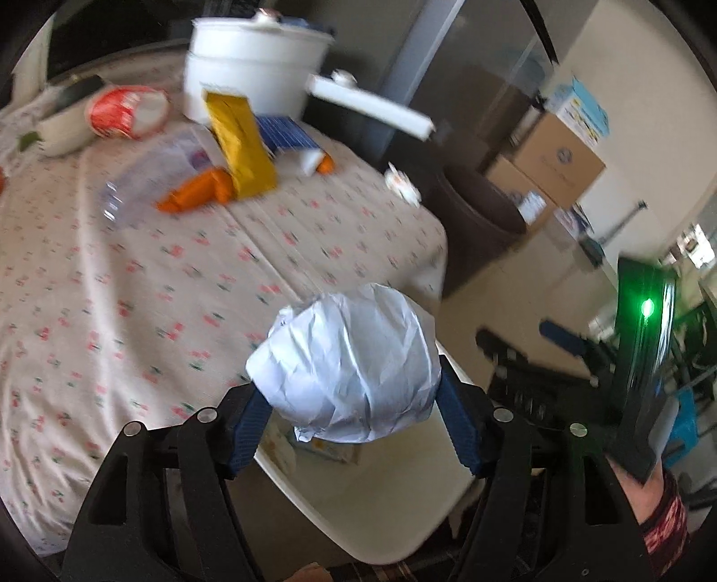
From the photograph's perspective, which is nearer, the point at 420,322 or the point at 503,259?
the point at 420,322

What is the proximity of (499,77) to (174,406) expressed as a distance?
35.26 inches

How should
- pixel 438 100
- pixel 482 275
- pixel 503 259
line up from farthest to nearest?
pixel 503 259
pixel 482 275
pixel 438 100

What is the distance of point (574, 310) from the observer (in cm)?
110.2

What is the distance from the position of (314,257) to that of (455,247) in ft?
1.375

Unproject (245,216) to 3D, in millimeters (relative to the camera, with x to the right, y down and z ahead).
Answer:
(-108, -73, 242)

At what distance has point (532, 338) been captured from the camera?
0.819 meters

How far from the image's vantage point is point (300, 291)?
0.212 m

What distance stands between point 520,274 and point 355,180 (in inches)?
38.24

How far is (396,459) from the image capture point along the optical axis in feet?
1.317

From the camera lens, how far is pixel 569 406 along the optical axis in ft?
0.332

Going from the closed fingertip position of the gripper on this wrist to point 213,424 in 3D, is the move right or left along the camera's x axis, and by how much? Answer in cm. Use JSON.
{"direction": "left", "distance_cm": 4.4}

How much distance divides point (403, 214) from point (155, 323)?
11.78 inches

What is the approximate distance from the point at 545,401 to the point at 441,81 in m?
0.559

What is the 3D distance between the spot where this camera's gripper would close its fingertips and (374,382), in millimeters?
39

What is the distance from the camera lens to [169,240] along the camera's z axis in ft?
0.635

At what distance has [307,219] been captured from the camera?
269 millimetres

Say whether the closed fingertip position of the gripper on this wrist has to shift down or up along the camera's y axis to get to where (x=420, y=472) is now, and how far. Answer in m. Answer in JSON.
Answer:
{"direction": "down", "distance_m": 0.216}

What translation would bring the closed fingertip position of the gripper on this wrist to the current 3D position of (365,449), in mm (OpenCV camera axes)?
(14, 241, 299)

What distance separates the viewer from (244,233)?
22.8cm

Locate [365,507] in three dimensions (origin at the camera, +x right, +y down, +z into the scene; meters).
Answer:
(0.011, 0.300, 0.300)

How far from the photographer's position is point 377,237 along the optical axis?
0.289m

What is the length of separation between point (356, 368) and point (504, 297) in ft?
3.078

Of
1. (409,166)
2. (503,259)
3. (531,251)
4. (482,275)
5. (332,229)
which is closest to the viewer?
(332,229)

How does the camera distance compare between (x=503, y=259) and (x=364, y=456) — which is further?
(x=503, y=259)

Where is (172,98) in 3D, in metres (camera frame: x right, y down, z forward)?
(-0.368, -0.387, 0.351)

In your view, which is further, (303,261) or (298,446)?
(298,446)
